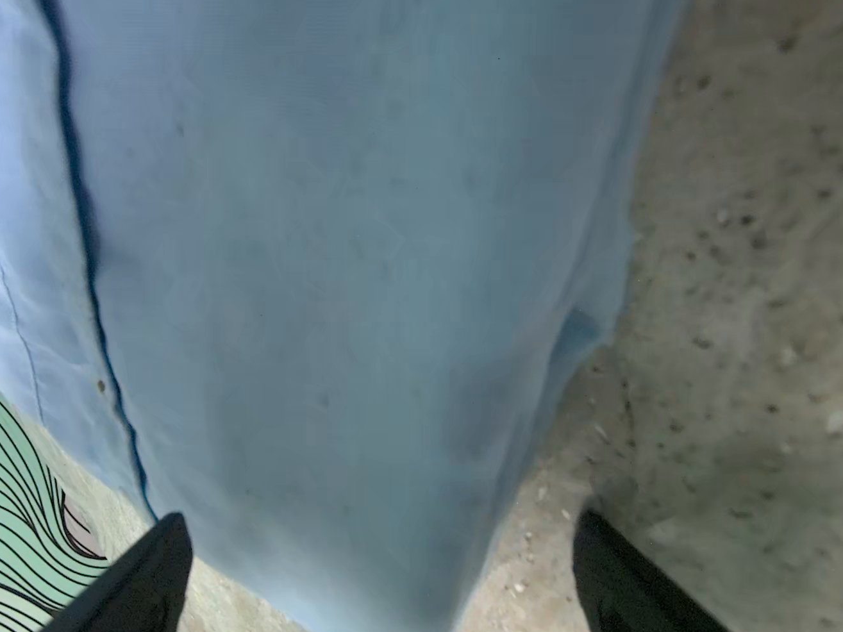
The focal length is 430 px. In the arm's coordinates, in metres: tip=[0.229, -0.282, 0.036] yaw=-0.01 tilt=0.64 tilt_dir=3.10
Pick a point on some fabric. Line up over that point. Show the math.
Fabric: pixel (258, 133)
Going straight down, the gripper lands at: (433, 456)
Offset right in the image ≈ -0.025 m
Offset up in the image ≈ 0.076 m
Image right, in the arm's axes = (cos(yaw), sin(yaw)) = (cos(-0.01), sin(-0.01)) = (1.000, -0.010)
Image up, in the arm's axes = (-sin(yaw), cos(yaw)) = (0.010, 1.000)
Move = offset right × image right + offset up × image up = -0.025 × (1.000, -0.010) + 0.076 × (0.010, 1.000) = (-0.024, 0.076) m
Goal = tip + move = (0.229, -0.282) + (-0.024, 0.076) = (0.205, -0.206) m
Distance to move = √((-0.024)² + 0.076²) = 0.080 m
Already lined up (within 0.02 m)? 0.080 ≥ 0.02, so no
